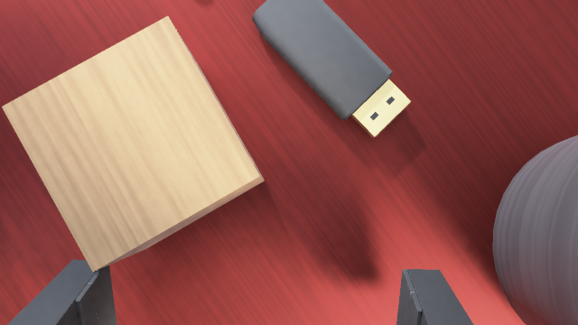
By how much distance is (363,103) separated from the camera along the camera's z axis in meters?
0.128

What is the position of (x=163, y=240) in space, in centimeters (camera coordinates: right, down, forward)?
(-3.5, 2.2, 13.0)

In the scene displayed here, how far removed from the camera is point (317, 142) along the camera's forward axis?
0.436ft

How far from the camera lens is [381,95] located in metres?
0.128

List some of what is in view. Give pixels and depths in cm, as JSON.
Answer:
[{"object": "plug", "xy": [331, 60], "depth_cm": 12.6}, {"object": "cube", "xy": [133, 144], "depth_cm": 9.4}]

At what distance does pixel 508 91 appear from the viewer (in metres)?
0.135

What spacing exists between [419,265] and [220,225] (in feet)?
0.186

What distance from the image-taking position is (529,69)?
13.6cm

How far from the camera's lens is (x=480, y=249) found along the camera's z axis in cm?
13.2

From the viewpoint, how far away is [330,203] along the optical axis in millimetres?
132

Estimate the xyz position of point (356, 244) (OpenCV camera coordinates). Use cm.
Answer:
(1.9, 2.3, 13.1)

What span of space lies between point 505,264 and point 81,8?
0.136 meters

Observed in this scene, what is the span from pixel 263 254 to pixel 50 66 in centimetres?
8.0

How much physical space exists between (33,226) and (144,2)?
70 millimetres

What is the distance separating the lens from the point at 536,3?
13.7 centimetres
